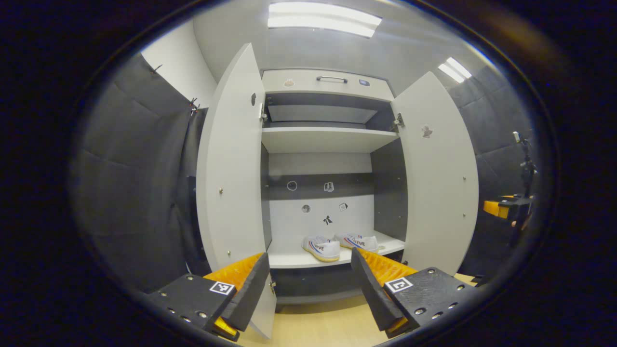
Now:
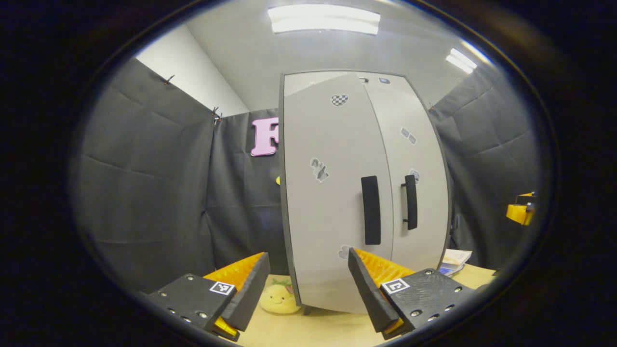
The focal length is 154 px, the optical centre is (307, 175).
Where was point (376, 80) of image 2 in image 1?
[355, 81]
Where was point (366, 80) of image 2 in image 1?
[345, 80]
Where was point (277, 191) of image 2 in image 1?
hidden
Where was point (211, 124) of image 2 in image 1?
[188, 115]
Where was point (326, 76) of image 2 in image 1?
[306, 73]
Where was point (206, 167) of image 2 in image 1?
[178, 159]
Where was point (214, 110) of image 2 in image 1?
[192, 100]
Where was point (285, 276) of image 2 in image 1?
hidden
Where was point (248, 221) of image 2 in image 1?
hidden
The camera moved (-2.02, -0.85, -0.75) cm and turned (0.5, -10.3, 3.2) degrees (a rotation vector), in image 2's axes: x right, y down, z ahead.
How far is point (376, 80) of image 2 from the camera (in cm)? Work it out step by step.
Match in image 1: (355, 81)
Lens distortion: too large to triangulate
Depth ≈ 49.4 cm
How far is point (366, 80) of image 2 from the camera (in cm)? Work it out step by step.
Match in image 1: (345, 80)
Lens distortion: too large to triangulate
Depth ≈ 49.7 cm
